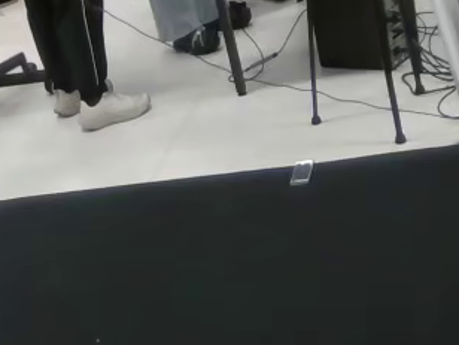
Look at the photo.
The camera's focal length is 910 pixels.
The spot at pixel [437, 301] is 0.0cm above the table.
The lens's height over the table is 36.8cm.
